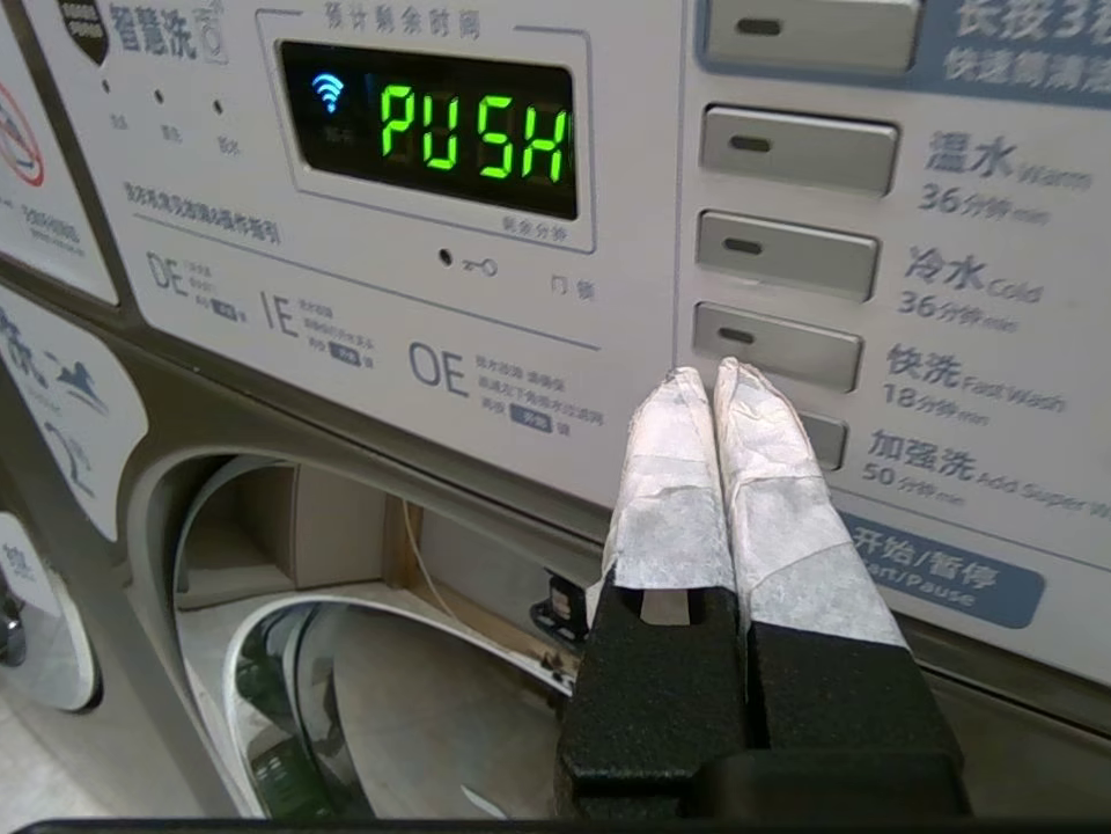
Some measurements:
the display width across (centimetres) ... 2.6
the display near (447, 125) distance from the grey button near (802, 351) (centimetres) ... 8.1
